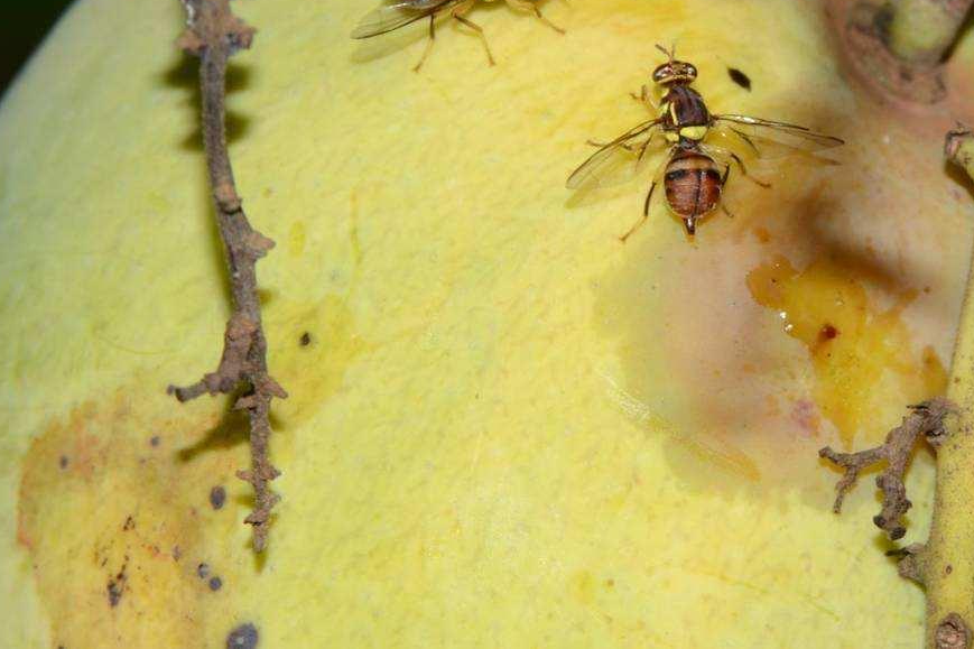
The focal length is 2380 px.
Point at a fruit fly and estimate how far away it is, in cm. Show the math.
Pixel: (687, 146)
Endpoints: (569, 175), (836, 137)
Apparent span = sqrt((836 - 569)^2 + (175 - 137)^2) = 270 px
Physical span: about 1.3 cm
Depth = focal length * physical span / apparent span = 2380 * 1.3 / 270 = 11.5 cm
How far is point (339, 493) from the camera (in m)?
0.11
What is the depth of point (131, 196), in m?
0.12
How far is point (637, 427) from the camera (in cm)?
10.5
